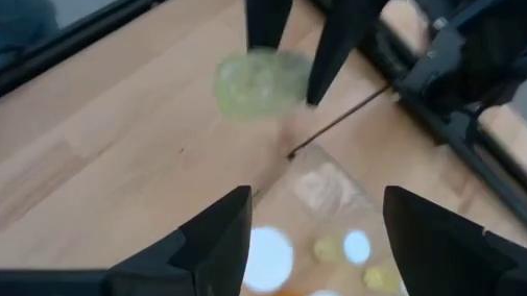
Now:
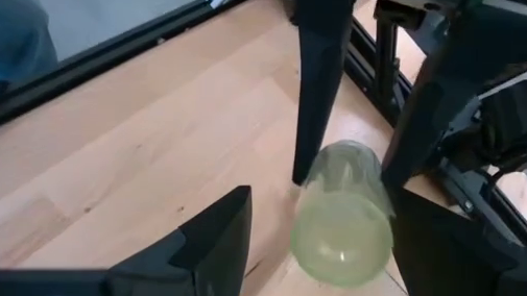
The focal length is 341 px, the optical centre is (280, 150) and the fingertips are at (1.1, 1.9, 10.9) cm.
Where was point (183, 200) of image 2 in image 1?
[182, 144]
